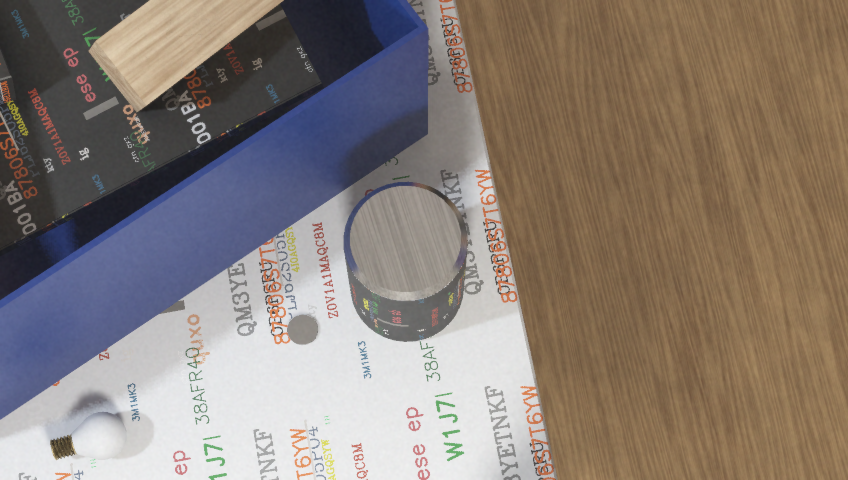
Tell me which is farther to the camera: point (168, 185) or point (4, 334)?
point (168, 185)

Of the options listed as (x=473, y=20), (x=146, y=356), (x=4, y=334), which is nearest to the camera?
(x=4, y=334)

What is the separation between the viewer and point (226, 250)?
41.42 inches

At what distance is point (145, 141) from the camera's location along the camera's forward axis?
0.996 metres

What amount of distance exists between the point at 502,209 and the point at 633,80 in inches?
8.85

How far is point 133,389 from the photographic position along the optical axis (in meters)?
1.059

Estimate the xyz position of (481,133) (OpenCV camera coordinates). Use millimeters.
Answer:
(39, -72, 1111)

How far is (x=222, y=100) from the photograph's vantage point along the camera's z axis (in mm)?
998

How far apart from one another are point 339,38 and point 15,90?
0.232 m

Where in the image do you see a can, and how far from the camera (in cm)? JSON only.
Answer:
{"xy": [406, 260], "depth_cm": 97.0}

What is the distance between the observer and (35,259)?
108.1 centimetres

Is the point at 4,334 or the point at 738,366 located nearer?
the point at 4,334

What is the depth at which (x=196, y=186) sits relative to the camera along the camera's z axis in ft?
3.047

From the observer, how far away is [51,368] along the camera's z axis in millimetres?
1032

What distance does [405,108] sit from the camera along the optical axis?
1.039m

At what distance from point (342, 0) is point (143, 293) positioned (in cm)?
23.2

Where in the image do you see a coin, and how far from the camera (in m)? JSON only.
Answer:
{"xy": [302, 329], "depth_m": 1.068}

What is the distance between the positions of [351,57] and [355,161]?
95 mm

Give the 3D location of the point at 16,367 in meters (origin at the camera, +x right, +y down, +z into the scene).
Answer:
(-0.245, 0.077, 0.991)
